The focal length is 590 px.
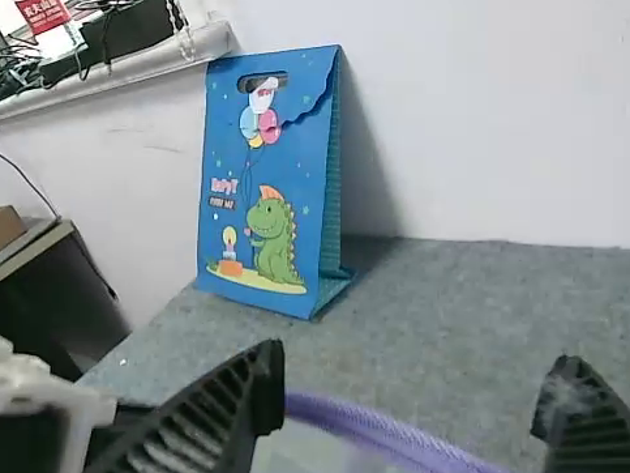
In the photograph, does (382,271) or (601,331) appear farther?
(382,271)

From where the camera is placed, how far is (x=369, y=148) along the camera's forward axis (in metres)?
0.596

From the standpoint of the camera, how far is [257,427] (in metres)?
0.113

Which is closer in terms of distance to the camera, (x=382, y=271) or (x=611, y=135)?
(x=611, y=135)

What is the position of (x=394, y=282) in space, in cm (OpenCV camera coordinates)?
(7.8, 4.6, 57.6)

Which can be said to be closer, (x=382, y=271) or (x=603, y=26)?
(x=603, y=26)

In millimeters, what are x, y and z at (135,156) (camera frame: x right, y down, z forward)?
(-257, -114, 850)

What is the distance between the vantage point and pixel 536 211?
0.521m

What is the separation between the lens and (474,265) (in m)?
0.547

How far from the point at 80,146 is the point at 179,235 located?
0.211 metres

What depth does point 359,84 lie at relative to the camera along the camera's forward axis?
0.557 metres

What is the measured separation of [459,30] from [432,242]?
22.2cm

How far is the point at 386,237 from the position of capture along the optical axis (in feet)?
2.147

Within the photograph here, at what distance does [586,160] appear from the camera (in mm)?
465

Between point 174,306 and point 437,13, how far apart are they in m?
0.448

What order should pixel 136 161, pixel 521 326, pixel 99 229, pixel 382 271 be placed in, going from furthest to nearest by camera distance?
pixel 99 229 > pixel 136 161 > pixel 382 271 > pixel 521 326

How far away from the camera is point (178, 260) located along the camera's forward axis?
0.966 meters

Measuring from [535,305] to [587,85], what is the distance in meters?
0.174

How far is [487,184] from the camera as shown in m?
0.537

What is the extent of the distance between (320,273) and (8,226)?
2.803 ft

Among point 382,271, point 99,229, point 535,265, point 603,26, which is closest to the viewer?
point 603,26

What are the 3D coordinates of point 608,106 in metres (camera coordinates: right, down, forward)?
(0.217, -0.096, 0.430)

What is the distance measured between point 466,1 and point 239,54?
0.260 meters
